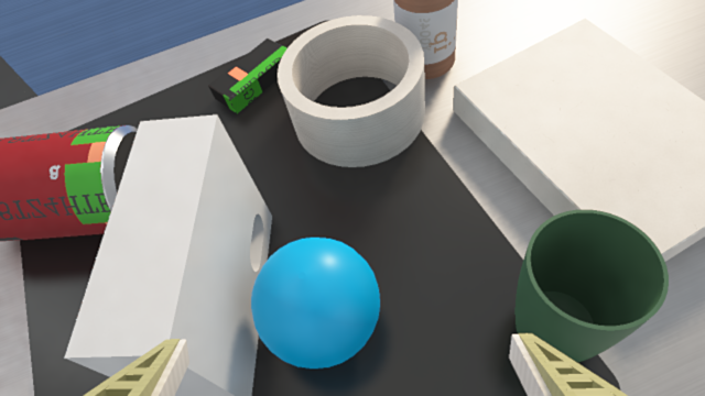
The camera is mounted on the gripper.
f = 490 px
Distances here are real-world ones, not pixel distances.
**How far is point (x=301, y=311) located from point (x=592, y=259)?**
14 centimeters

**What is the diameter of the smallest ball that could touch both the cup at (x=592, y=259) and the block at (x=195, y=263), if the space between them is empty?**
13 centimeters

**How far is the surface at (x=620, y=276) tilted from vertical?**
4°

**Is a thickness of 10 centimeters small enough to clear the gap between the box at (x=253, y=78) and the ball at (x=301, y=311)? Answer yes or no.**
yes

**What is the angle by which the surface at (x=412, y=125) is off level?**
90°

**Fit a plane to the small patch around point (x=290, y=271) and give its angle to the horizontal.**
11°

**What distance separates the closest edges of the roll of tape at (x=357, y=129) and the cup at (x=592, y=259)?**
12 centimeters

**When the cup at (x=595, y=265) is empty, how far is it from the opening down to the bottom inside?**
7 centimeters

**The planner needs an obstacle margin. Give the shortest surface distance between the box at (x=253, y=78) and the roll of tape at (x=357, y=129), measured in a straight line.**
3 centimeters

